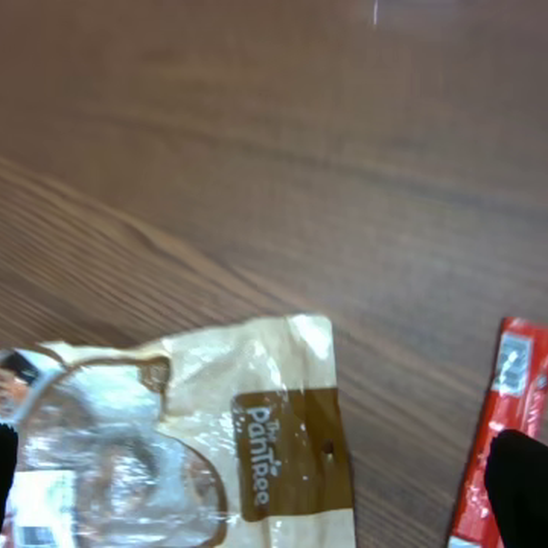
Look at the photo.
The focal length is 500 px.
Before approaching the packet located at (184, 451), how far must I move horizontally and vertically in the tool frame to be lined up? Left by 41 mm, down by 143 mm.
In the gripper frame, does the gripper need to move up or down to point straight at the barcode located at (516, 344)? Down.
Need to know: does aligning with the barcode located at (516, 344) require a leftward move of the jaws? No.
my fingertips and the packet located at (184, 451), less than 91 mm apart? No.
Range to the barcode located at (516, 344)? 277 mm.
